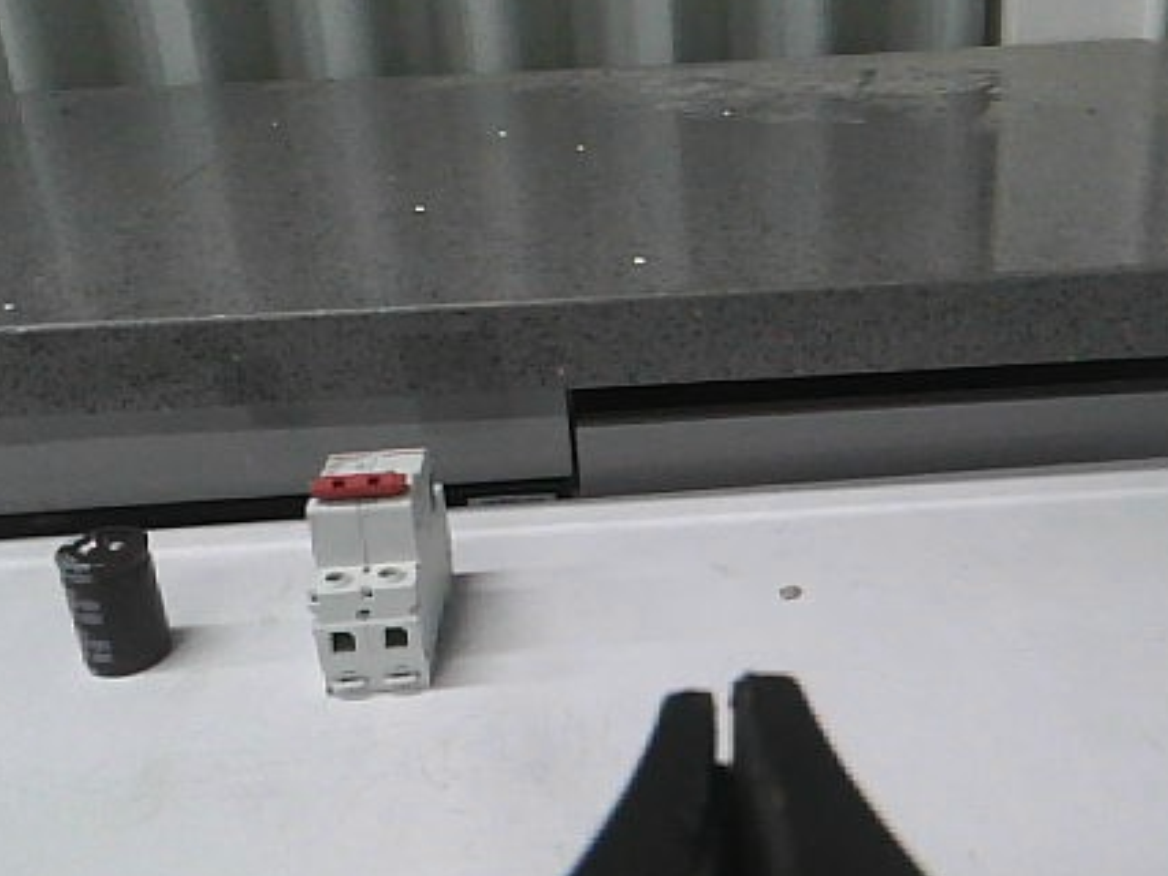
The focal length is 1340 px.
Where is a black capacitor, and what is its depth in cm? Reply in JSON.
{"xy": [113, 603], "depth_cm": 46.9}
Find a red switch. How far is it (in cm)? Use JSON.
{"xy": [362, 488], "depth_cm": 45.2}
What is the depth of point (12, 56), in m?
1.05
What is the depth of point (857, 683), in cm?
46.0
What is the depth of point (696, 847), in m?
0.09
